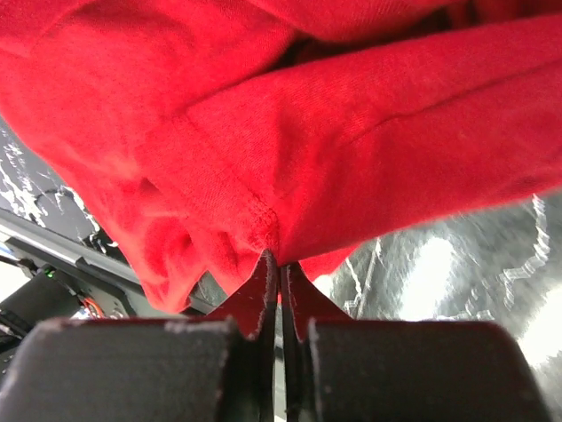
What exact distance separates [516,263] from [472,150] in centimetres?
5.9

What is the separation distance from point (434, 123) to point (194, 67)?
0.318 feet

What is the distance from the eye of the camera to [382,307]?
0.630 feet

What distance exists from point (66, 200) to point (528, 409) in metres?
0.34

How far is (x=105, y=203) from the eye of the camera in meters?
0.24

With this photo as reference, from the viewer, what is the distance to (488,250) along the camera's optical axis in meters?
0.14

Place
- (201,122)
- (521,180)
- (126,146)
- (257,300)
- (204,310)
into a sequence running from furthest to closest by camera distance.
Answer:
(204,310) > (126,146) > (201,122) > (521,180) > (257,300)

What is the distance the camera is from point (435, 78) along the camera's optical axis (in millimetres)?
103

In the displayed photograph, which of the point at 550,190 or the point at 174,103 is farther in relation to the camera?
the point at 174,103

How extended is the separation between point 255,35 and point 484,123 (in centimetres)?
8.3

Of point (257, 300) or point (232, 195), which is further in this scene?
point (232, 195)

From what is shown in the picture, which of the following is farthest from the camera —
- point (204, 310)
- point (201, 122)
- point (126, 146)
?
point (204, 310)

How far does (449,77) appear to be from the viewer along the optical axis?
10.2 centimetres

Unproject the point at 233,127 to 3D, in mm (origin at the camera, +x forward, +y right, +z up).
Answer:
(133, -18, 32)

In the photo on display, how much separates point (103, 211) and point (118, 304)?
158 millimetres

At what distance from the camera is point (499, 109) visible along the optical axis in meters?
0.10

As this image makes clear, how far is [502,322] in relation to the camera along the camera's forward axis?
15.9 cm

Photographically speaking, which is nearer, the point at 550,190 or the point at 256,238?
the point at 550,190

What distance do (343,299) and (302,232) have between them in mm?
80

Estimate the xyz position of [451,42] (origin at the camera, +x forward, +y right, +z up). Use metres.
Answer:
(0.097, 0.048, 0.047)

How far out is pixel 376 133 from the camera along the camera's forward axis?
12.2 cm

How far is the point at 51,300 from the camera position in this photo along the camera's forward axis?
37.4 cm

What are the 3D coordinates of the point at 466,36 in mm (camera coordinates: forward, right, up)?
(95, 51, 48)
